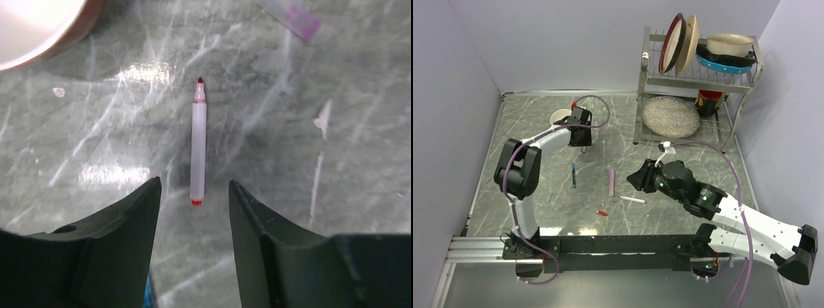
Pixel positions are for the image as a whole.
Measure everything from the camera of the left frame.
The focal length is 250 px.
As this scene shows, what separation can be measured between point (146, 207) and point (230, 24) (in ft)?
0.39

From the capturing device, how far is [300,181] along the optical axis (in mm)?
185

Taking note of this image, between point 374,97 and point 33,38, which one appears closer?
point 33,38

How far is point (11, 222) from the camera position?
0.606 feet

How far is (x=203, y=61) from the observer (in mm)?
159

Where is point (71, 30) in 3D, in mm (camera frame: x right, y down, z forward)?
(-53, -50, 99)

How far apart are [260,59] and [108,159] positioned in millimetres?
122

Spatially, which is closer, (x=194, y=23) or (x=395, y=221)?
(x=194, y=23)

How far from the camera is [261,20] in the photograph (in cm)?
15.4

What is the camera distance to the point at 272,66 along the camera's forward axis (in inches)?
6.37

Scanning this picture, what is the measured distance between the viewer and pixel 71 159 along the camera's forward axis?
0.569 ft

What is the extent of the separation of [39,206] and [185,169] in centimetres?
11.0

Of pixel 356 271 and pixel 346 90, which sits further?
pixel 346 90

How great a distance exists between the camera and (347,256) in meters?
0.03

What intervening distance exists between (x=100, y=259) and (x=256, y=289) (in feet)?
0.15

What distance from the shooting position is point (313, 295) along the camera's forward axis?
0.04m

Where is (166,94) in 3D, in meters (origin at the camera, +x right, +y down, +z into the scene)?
(-0.025, -0.040, 0.164)

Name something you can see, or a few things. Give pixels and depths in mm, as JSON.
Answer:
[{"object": "red-tipped pen", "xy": [198, 151], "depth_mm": 173}]
